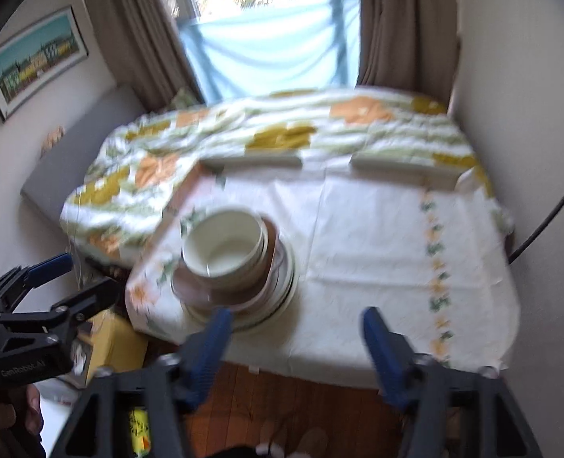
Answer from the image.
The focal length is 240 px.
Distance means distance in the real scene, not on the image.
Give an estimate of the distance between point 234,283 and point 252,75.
Estimated: 1607mm.
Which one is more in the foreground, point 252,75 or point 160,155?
Point 160,155 is nearer the lens.
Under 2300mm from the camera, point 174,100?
yes
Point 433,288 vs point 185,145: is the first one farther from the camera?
no
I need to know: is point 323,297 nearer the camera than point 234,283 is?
no
